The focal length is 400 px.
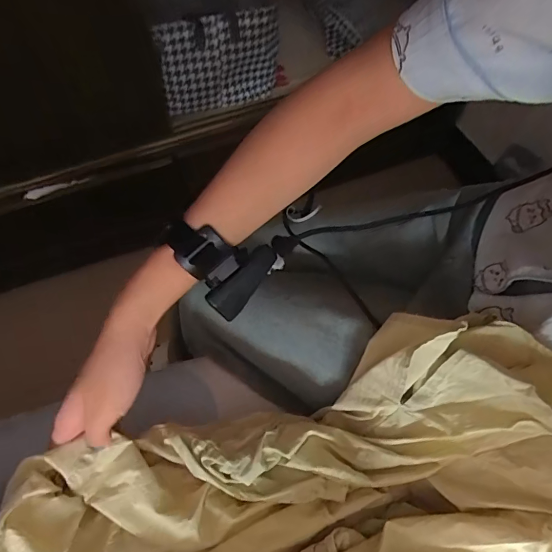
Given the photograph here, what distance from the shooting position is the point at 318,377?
0.40 metres

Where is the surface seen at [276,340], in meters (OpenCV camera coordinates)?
(0.001, 0.069, 0.426)

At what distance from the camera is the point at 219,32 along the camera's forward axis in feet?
3.15

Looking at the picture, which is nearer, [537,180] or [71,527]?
[71,527]

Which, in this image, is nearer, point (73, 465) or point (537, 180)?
point (73, 465)

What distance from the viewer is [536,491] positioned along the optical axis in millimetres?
303

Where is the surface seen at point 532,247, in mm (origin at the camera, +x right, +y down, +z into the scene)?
(237, -26, 370)

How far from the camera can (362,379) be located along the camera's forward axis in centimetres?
35.2

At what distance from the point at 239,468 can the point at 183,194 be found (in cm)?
94.5

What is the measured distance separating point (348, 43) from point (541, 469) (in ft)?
3.72

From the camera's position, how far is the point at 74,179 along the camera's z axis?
95.3 centimetres

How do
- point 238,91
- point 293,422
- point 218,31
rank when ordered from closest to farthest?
point 293,422, point 218,31, point 238,91

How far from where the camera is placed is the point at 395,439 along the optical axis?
33.0cm

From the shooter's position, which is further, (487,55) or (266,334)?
(266,334)

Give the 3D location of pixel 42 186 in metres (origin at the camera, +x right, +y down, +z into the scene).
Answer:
(-0.543, -0.208, 0.945)

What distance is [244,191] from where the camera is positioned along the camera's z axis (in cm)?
30.4

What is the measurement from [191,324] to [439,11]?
42.3 cm

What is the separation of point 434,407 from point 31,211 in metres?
1.01

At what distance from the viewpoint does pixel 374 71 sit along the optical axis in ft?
0.90

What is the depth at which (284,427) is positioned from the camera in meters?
0.36

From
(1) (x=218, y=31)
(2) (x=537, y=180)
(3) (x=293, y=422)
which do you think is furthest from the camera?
(1) (x=218, y=31)

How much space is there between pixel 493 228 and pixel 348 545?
329 millimetres

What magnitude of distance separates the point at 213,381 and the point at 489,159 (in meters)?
0.67
